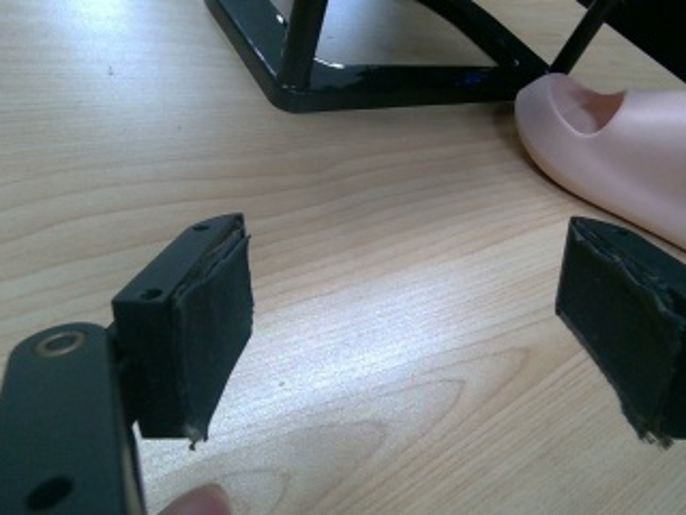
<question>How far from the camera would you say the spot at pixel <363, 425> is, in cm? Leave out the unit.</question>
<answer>15.7</answer>
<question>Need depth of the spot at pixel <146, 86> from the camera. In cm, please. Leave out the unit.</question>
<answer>23.9</answer>
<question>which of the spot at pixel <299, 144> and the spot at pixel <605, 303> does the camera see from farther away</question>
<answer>spot at pixel <299, 144></answer>
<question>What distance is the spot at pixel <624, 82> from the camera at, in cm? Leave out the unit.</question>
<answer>46.9</answer>
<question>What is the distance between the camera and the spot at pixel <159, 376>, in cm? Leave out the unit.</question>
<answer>7.6</answer>
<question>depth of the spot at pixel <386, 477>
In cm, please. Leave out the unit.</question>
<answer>14.9</answer>
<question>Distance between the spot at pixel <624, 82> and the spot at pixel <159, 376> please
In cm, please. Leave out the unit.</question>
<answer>55.1</answer>
